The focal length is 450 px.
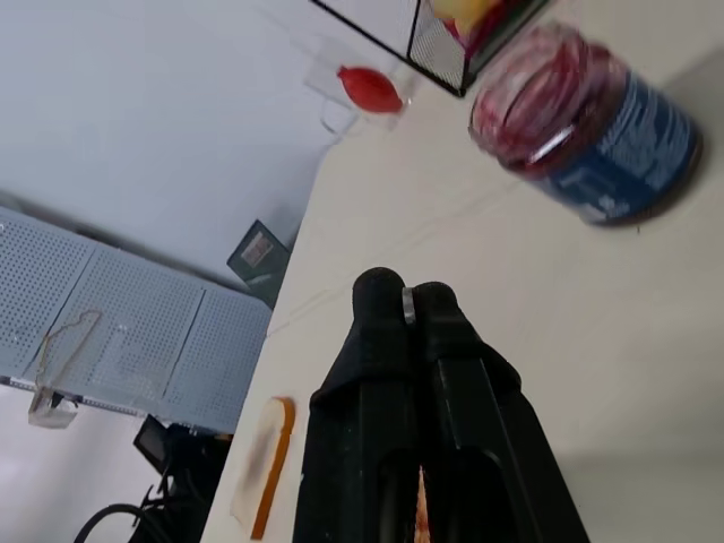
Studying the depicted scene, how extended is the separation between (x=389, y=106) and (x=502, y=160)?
41.5 cm

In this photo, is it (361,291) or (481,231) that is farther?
(481,231)

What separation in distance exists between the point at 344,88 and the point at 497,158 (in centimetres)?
41.4

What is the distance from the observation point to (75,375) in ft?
4.363

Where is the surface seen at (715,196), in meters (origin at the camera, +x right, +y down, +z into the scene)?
(0.134, -0.029, 0.164)

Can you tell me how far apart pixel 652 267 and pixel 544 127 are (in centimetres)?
7.5

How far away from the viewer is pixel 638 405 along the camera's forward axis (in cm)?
16.2

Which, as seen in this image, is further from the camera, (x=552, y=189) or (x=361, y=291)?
(x=552, y=189)

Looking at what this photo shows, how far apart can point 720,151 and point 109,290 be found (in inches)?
62.31

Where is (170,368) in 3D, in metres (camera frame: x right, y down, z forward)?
(-0.616, 0.311, 1.459)

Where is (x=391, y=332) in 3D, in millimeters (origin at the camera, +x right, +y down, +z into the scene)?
(6, 10, 77)

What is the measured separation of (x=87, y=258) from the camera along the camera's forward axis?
1.427 metres

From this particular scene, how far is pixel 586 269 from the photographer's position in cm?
20.7

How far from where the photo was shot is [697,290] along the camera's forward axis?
0.158 metres

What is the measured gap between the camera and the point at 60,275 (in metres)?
1.376

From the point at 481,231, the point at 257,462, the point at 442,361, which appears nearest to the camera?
the point at 442,361

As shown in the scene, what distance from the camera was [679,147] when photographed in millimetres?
163

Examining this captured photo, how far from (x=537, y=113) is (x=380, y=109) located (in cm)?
43.6

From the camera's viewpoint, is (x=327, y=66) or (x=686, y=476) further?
(x=327, y=66)

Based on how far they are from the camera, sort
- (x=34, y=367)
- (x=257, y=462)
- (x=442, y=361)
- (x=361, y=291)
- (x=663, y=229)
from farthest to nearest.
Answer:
1. (x=34, y=367)
2. (x=257, y=462)
3. (x=663, y=229)
4. (x=361, y=291)
5. (x=442, y=361)

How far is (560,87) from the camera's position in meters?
0.149

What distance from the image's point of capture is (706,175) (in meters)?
0.170

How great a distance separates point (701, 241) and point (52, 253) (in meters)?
1.634
